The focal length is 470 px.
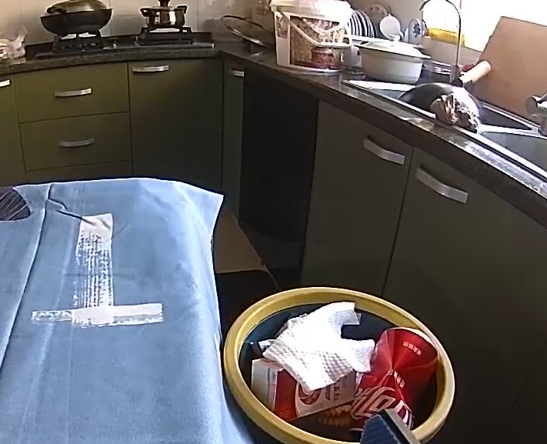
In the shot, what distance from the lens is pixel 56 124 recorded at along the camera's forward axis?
1784 millimetres

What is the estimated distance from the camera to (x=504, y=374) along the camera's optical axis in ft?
2.10

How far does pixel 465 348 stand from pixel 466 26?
1.19m

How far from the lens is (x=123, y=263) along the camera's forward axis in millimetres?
469

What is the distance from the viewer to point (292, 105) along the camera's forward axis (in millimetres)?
1328

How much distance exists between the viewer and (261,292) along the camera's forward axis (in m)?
1.64

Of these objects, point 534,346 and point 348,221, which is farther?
point 348,221

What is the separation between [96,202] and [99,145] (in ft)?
4.75

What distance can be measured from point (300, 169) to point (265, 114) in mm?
309

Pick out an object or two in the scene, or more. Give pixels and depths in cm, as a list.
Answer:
- yellow bin (330,443): 34.8 cm

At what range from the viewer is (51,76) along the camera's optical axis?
1.70m

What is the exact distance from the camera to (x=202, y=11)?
2289 millimetres

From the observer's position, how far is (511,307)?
63.4 centimetres

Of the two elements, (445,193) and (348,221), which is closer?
(445,193)

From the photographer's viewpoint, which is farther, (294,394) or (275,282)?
(275,282)

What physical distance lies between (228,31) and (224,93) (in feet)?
1.48

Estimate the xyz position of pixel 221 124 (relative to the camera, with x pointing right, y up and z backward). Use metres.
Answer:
(-0.215, 0.426, -2.037)

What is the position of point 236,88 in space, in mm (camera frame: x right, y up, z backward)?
(-127, 519, -1803)
